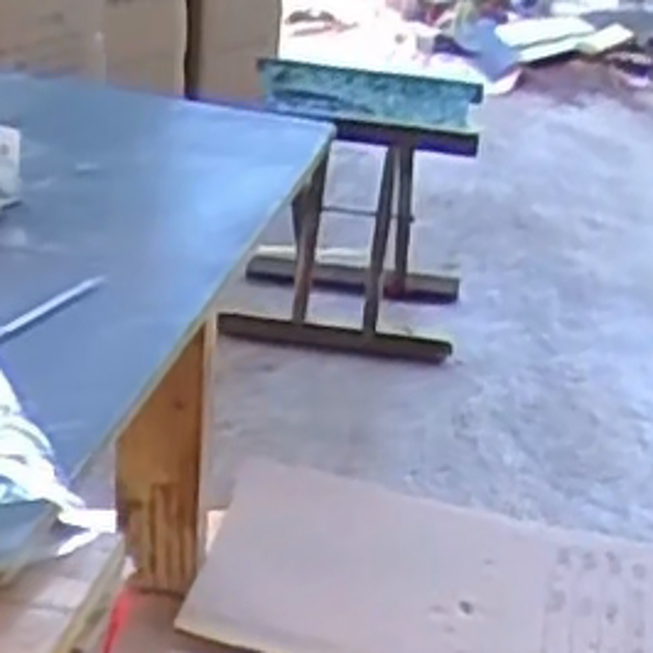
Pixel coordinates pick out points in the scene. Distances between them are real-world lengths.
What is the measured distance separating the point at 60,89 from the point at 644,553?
732 millimetres

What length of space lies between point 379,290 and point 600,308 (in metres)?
0.330

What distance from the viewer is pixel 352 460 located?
1.549 meters

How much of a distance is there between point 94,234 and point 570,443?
80.6 cm

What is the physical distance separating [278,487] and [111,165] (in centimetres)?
44.9

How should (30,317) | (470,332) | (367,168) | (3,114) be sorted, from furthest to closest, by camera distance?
1. (367,168)
2. (470,332)
3. (3,114)
4. (30,317)

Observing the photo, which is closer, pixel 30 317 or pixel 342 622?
pixel 30 317

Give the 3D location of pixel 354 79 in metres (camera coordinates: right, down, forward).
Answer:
(0.035, -0.305, 1.739)

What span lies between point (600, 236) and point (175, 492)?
1.127 m

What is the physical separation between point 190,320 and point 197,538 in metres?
0.504

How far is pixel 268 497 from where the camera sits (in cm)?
139.5

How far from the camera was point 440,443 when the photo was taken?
5.086 feet

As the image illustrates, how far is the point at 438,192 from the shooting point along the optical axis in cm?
224.3

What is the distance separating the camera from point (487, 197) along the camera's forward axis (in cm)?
228.8

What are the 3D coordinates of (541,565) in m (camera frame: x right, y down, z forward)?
(0.213, 0.237, 1.356)

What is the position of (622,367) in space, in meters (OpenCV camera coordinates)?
(0.383, 0.053, 1.792)

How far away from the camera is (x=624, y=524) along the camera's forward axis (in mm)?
1466

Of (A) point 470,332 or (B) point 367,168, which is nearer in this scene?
(A) point 470,332

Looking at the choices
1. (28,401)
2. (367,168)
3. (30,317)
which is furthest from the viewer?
(367,168)

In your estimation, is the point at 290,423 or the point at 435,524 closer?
the point at 435,524

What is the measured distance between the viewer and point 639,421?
5.514 ft

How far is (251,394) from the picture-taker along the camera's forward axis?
1639mm

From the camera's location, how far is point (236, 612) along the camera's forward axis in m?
1.233
